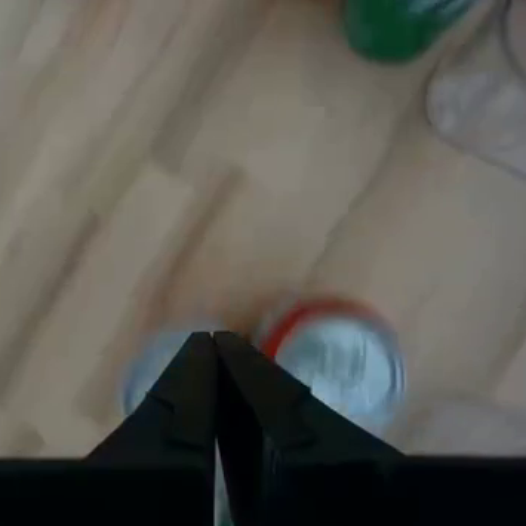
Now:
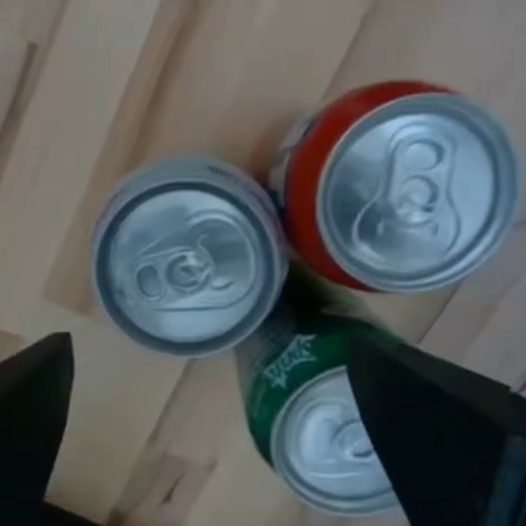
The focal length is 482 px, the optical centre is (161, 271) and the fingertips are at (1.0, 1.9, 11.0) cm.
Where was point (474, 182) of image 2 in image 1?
[379, 370]
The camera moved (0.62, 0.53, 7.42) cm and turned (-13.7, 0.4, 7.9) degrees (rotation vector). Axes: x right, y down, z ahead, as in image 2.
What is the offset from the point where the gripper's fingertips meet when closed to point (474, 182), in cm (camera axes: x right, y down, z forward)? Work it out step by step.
Match in image 1: (379, 370)
Lens distortion: small
With the camera's turn undone = (379, 370) rotated by (13.7, -0.4, -7.9) degrees = (376, 224)
Shift in x = 376 - 474 = -98 px
Pixels from centre = 376 - 161 = 215 px
Depth = (focal length · move right - pixels from centre · move ahead) / shift = (482 · 0.62 - 215 · 7.42) / (-98) = (298.84 - 1595.3) / (-98) = -1296.46 / (-98) = 13.2 cm
Right of the camera ≈ 8.7 cm
Down from the camera ≈ -2.5 cm
From the fingertips = (right, down, depth) - fingertips = (8.7, -2.5, 13.2) - (1.0, 1.9, 11.0) = (7.7, -4.4, 2.2) cm
Is that point where the fingertips would close? no
